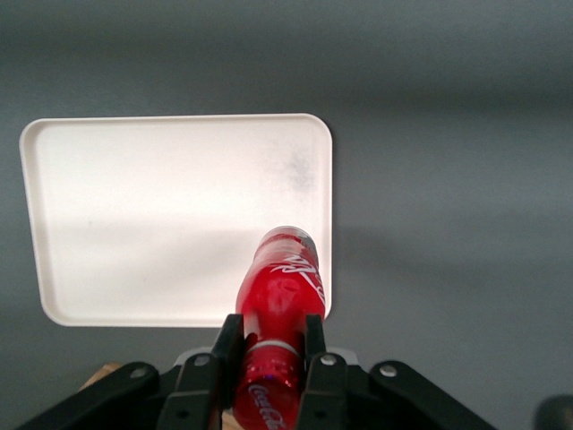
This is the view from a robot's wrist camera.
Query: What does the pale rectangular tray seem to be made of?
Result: Plastic, by the look of it
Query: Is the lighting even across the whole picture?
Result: No, the top is darker
Query: The cream-beige tray at [161, 197] from the surface at [271, 260], distance? Roughly is fine. Say it as you would aloud.
Result: twenty-eight centimetres
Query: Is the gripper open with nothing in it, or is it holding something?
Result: Holding something
Query: From the camera, how far is the cream-beige tray at [161, 197]? Roughly is fine. Say it as you would aloud.
Result: forty-three centimetres
